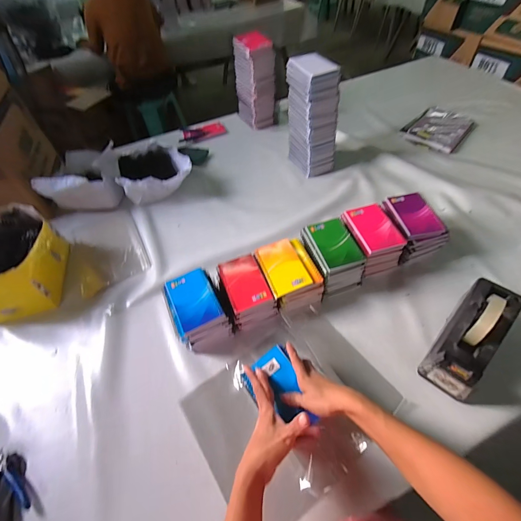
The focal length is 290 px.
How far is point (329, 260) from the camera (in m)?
0.617
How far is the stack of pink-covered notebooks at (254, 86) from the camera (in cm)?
99.5
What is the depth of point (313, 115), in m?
0.778
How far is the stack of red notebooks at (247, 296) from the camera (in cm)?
64.1
